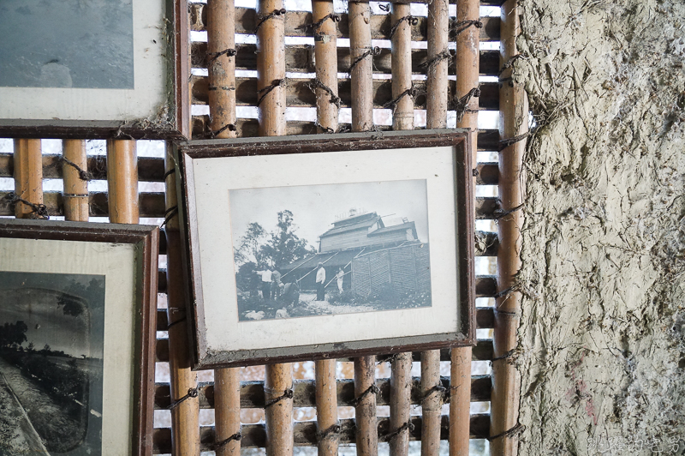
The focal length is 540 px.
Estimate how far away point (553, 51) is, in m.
0.69
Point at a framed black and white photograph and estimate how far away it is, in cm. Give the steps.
Pixel: (328, 246)
Endpoints: (187, 256), (472, 236)
Span in pixels = √((472 - 187)² + (256 - 236)²) = 286 px
True span ≈ 34.6 cm
Distance = focal length × true span / span in pixels = 540 × 34.6 / 286 = 65.3 cm
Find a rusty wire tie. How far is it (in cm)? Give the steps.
Pixel: (319, 22)
Endpoints: (297, 29), (339, 15)
Span in pixels = √((339 - 297)² + (29 - 15)²) = 44 px
True span ≈ 5.4 cm
Distance = focal length × true span / span in pixels = 540 × 5.4 / 44 = 66.3 cm
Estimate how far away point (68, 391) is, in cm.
63.3
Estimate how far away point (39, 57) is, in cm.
61.3
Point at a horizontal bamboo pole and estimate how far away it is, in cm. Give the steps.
Pixel: (309, 392)
Endpoints: (155, 397), (489, 389)
Span in pixels = √((489 - 155)² + (397 - 389)²) = 334 px
True span ≈ 44.9 cm
Distance = focal length × true span / span in pixels = 540 × 44.9 / 334 = 72.6 cm
